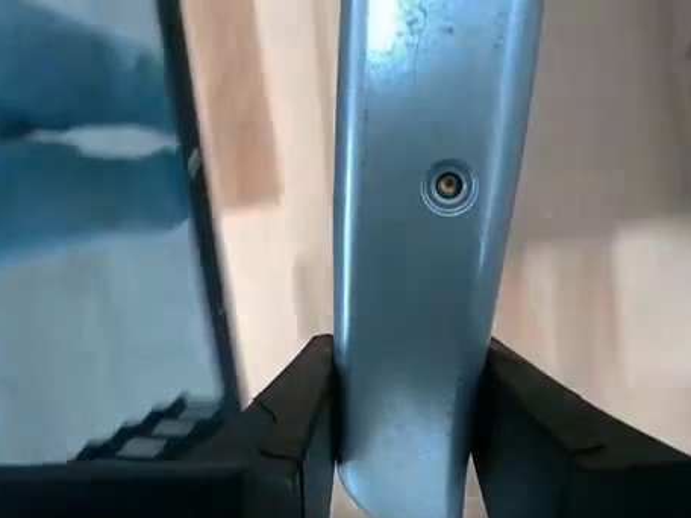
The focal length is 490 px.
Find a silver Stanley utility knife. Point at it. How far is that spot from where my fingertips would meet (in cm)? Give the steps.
Where the fingertips would meet: at (402, 357), depth ≈ 10.9 cm
Silver Stanley utility knife: at (437, 67), depth ≈ 7.1 cm
Ahead = object depth − fingertip depth = 7.1 − 10.9 = -3.8 cm
Right of the fingertips ≈ 0.1 cm
Down from the fingertips ≈ -4.8 cm
Straight-line distance = √(ahead² + right² + down²) = √((-3.8)² + 0.1² + (-4.8)²) = 6.1 cm
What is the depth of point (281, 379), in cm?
8.2
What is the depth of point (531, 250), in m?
0.247
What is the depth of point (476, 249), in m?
0.077
